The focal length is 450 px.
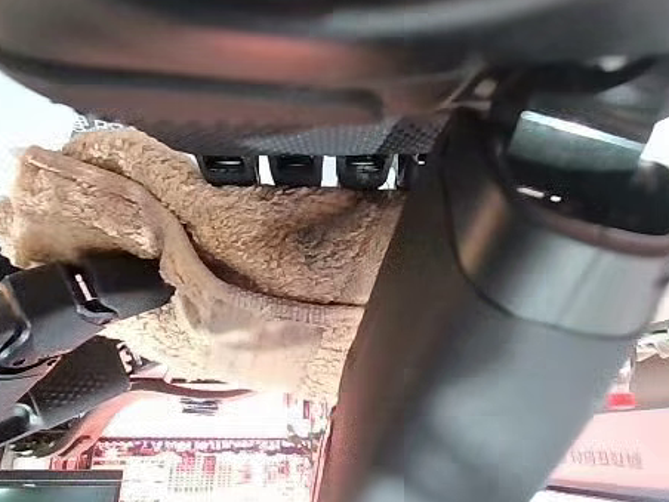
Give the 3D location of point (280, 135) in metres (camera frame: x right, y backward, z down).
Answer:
(-0.009, -0.077, -0.019)

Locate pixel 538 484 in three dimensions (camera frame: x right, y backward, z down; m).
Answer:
(0.034, -0.073, 0.039)

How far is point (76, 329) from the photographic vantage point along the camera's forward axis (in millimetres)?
162

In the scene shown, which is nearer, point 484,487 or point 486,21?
point 486,21

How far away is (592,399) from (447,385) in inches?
0.79

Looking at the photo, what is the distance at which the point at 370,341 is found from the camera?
2.99 inches

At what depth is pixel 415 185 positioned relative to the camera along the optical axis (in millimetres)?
73

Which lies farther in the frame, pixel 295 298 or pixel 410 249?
pixel 295 298

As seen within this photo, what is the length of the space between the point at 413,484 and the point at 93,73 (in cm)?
7.7

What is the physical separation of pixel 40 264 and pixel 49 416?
8.6 cm

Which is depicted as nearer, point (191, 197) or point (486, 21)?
point (486, 21)

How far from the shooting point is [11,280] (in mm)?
157

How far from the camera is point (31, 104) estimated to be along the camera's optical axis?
0.42 metres

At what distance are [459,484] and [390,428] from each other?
0.01 meters

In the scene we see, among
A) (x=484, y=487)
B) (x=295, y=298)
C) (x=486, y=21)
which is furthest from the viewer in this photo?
(x=295, y=298)

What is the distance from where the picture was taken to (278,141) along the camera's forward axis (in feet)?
0.27

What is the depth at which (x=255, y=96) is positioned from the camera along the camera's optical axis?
5.9 centimetres

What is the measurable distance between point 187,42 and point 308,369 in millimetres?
125

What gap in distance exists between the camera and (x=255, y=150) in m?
0.09

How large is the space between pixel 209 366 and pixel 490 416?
0.438 feet

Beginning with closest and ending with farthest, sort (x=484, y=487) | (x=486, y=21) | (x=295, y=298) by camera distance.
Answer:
1. (x=486, y=21)
2. (x=484, y=487)
3. (x=295, y=298)

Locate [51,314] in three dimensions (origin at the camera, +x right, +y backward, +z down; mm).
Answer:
(-98, -156, 22)

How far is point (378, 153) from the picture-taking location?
0.10 meters
